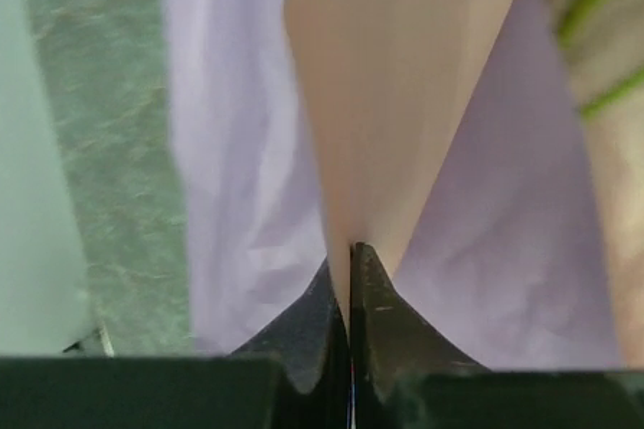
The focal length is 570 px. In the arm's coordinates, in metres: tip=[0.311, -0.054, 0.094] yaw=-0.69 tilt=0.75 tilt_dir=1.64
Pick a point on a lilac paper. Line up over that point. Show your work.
Lilac paper: at (502, 268)
Spot straight below the gripper: (459, 182)
Gap right in the image ≈ 0.017 m
Gap up in the image ≈ -0.033 m
Image right, in the arm's axes = (cos(yaw), sin(yaw)) = (cos(-0.69), sin(-0.69)) = (0.771, -0.637)
Image up, in the arm's axes = (-sin(yaw), cos(yaw)) = (0.637, 0.771)
Move = gap right * image right + gap up * image up = 0.017 * (0.771, -0.637) + (-0.033) * (0.637, 0.771) = (-0.008, -0.036) m
Goal = tip + move = (0.311, -0.054) + (-0.008, -0.036) = (0.303, -0.090) m
Distance to move = sqrt((-0.008)^2 + (-0.036)^2) = 0.037 m
Lined up to begin with (within 0.02 m)? 0.037 >= 0.02, so no
